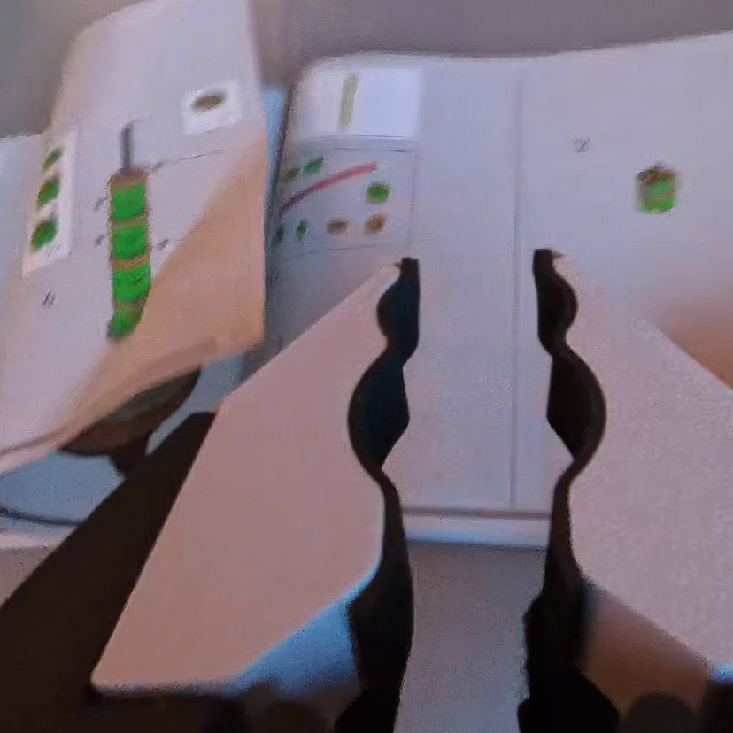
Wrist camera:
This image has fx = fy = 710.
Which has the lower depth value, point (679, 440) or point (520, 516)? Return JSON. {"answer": "point (679, 440)"}
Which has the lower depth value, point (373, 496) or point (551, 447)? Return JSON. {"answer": "point (373, 496)"}
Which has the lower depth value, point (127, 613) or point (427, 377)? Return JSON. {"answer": "point (127, 613)"}
